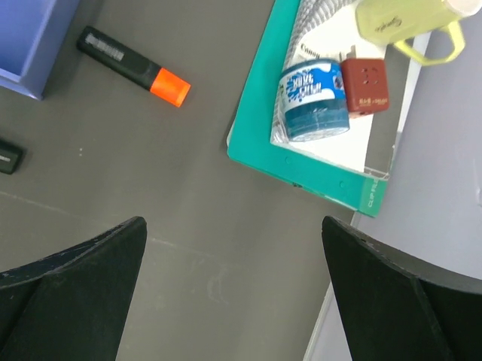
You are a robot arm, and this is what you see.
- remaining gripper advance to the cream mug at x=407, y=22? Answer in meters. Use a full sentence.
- Only counting the approach direction, the cream mug at x=407, y=22 is forward of the fingertip plane by 0.258 m.
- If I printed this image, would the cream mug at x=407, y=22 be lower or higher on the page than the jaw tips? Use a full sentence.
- The cream mug at x=407, y=22 is higher in the image.
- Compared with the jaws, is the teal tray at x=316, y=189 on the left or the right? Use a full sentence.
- To line up with the teal tray at x=316, y=189, the gripper must shift right.
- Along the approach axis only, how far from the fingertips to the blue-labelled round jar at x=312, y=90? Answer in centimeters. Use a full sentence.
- Along where the gripper points, the separation between its tips and the blue-labelled round jar at x=312, y=90 is 17.2 cm.
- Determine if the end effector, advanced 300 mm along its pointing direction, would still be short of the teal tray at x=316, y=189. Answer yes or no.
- no
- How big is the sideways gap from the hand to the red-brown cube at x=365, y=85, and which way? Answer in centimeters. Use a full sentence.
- In the left-right direction, the red-brown cube at x=365, y=85 is displaced from the claw by 13.8 cm to the right.
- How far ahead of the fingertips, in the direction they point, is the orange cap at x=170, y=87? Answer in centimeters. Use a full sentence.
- Along where the gripper points, the separation between its tips and the orange cap at x=170, y=87 is 17.8 cm.
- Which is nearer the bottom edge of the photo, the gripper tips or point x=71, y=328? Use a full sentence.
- Point x=71, y=328 is nearer the bottom of the photo than the gripper tips.
